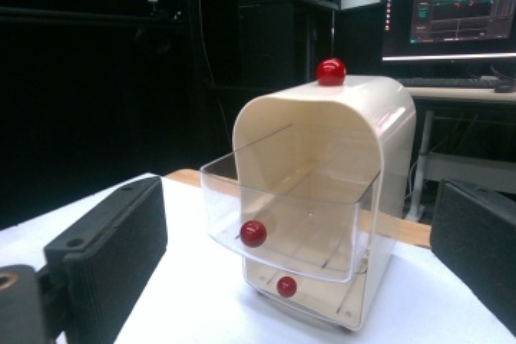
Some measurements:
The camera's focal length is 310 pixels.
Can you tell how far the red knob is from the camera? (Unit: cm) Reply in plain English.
The distance between the camera and the red knob comes out to 19.6 centimetres.
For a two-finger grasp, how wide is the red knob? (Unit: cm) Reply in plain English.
The width of the red knob is 1.6 centimetres.
